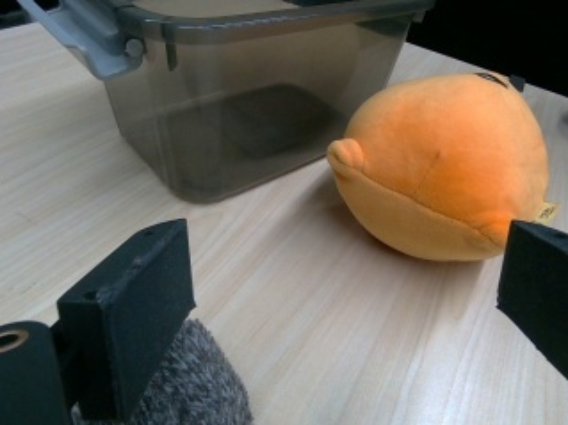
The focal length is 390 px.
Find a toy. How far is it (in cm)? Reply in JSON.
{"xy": [438, 155], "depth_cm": 20.1}
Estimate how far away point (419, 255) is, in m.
0.236
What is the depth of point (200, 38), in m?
0.175
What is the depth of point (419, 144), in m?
0.205
